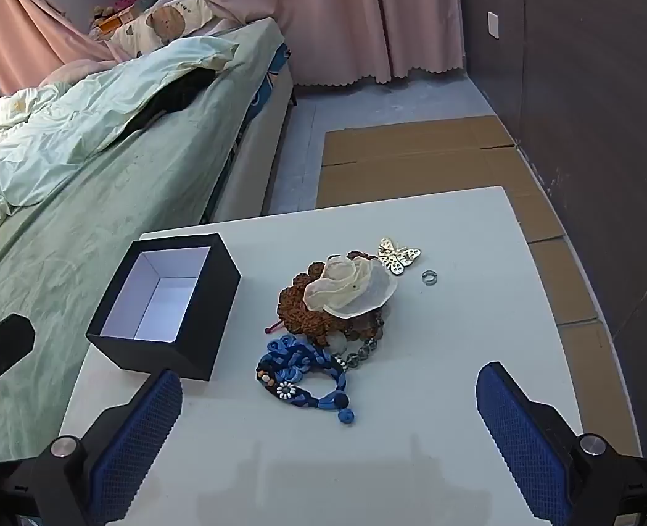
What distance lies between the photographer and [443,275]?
0.317 m

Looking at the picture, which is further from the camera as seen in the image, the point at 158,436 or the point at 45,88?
the point at 45,88

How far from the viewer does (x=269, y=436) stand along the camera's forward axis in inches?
10.01

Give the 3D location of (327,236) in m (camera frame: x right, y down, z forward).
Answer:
(0.004, -0.026, 0.381)

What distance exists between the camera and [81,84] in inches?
42.09

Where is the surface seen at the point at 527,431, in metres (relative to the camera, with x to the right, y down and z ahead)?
(0.048, 0.040, 0.074)

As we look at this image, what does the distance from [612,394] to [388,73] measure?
4.924 ft

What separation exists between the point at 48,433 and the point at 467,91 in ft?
5.811

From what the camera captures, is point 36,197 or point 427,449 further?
point 36,197

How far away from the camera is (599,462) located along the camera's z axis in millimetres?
55

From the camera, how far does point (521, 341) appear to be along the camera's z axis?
255 millimetres

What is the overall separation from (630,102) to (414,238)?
54.9 cm

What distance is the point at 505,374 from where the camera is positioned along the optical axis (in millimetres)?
96

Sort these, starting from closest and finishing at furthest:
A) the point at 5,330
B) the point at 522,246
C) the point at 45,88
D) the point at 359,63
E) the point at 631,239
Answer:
the point at 5,330 < the point at 522,246 < the point at 631,239 < the point at 45,88 < the point at 359,63

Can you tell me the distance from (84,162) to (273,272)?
2.084 feet

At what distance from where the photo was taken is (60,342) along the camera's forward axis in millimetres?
364

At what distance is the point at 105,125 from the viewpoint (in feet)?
2.346

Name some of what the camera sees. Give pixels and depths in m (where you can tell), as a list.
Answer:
- brown bead bracelet (308,308)
- cream fabric flower (351,286): 0.268 m
- gold butterfly (396,255): 0.337 m
- small ring (428,277)
- blue braided bracelet (304,378)
